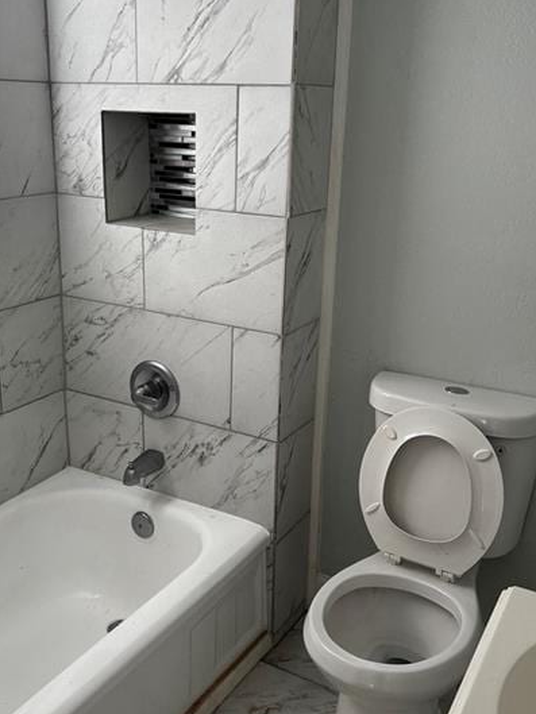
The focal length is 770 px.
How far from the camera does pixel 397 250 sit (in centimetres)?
220

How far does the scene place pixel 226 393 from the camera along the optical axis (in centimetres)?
228

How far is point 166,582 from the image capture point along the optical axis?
7.89 feet

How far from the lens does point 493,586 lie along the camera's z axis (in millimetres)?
2287

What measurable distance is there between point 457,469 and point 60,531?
1292mm

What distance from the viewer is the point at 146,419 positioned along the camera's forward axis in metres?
2.46

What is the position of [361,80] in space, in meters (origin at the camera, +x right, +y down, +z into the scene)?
(0.25, -0.76, 2.13)

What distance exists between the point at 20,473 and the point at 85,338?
1.59 feet

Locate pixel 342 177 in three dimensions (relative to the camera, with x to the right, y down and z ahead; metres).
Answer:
(0.21, -0.51, 2.22)

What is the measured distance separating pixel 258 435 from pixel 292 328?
333 mm

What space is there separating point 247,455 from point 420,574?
59 cm

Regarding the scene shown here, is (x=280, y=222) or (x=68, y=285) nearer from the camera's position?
(x=280, y=222)

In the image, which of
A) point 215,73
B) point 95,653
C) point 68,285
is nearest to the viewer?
point 95,653

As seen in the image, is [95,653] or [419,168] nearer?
[95,653]

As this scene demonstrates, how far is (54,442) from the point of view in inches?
102

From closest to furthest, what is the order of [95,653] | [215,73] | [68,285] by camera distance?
[95,653]
[215,73]
[68,285]

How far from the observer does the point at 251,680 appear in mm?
2343

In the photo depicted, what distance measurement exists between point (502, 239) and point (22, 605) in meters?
1.79

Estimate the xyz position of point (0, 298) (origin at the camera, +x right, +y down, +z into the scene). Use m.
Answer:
(-0.80, -0.17, 2.28)

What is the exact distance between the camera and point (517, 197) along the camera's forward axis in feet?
6.56

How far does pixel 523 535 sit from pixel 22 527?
1.51 meters

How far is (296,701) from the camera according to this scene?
2277mm
